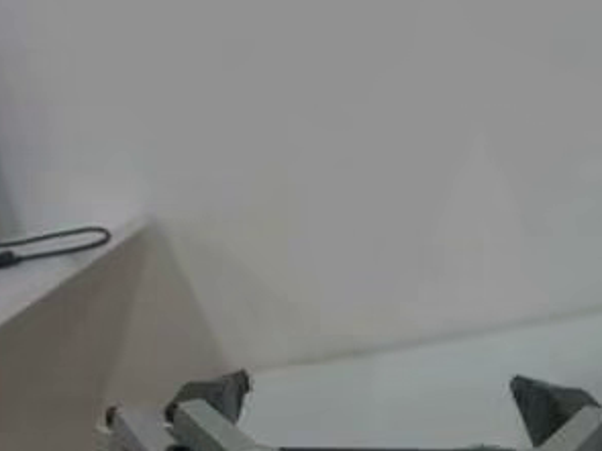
Query: How much more depth does the spot at [23, 343] have than the spot at [584, 86]? In cm, please. Number only.
Result: 13.6
Query: Estimate how far from the lens the spot at [460, 305] is. In cm, please. Number only.
Result: 67.6
Query: Depth to the spot at [243, 131], please. In cm, please. Number only.
Result: 68.2
Query: Is the spot at [588, 343] more distant from the camera than 100 centimeters?
Result: Nope.
Query: What's the as-the-crow-flies distance from the spot at [515, 305] to the spot at [584, 86]? In cm, please. Number only.
Result: 22.4
Query: the depth at the spot at [515, 305]? In cm, please. Number only.
Result: 66.7
